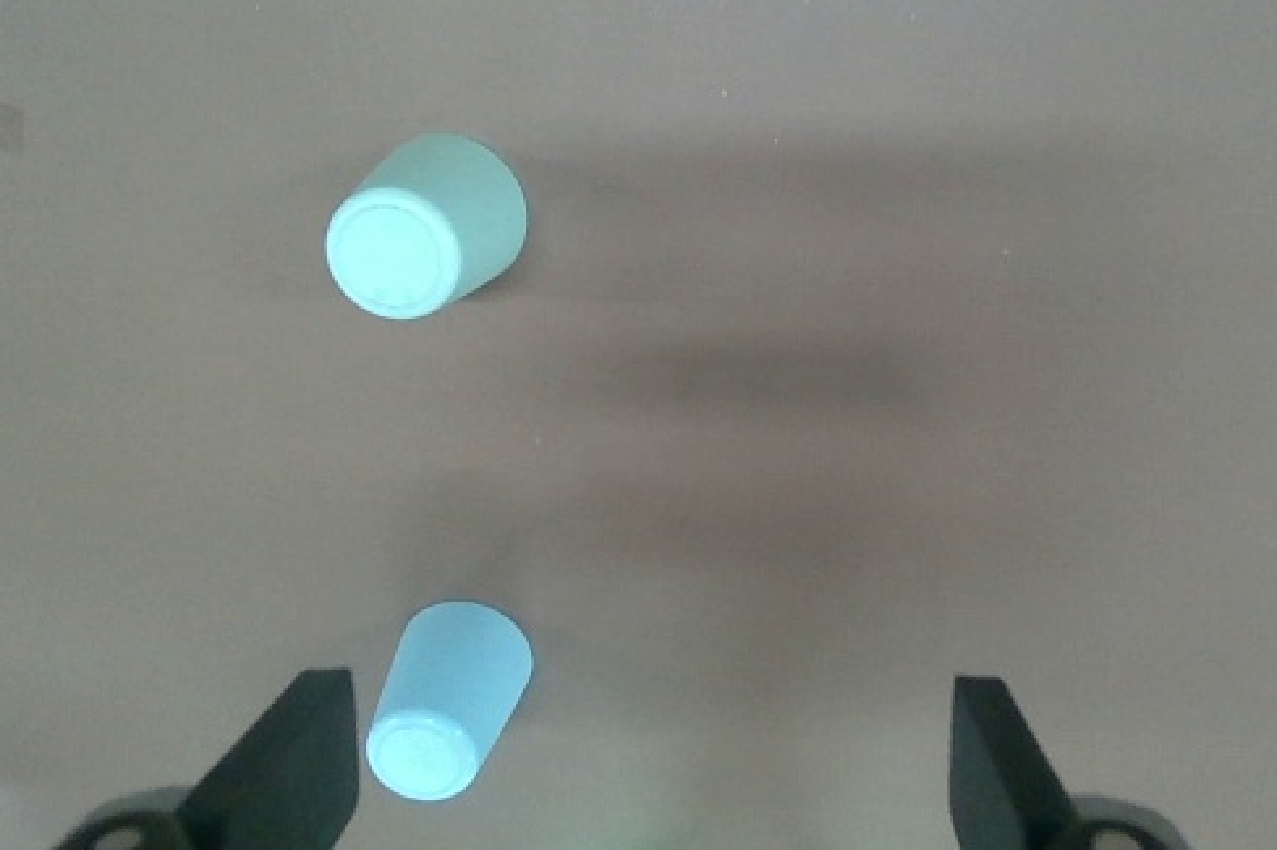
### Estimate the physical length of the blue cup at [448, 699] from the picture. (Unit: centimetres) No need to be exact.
10 cm

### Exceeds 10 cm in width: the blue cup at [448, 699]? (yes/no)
No

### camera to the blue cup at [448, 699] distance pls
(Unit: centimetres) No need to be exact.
50 cm

